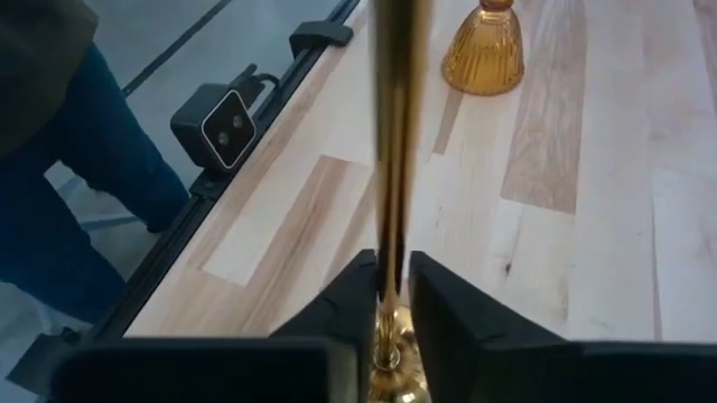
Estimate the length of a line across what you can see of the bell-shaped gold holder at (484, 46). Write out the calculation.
Physical size ≈ 5.7 cm
Opposite edges: (449, 48), (522, 48)
Apparent size = 522 − 449 = 73 px
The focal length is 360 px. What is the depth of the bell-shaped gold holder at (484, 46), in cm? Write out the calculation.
Distance from the camera = focal length × physical size ÷ apparent size = 360 × 5.7 ÷ 73 = 28.1 cm
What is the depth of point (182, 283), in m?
0.224
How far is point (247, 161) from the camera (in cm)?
27.3
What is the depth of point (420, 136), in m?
0.273
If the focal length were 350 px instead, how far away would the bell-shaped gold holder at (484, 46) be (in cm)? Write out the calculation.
Distance from the camera = focal length × physical size ÷ apparent size = 350 × 5.7 ÷ 73 = 27.3 cm
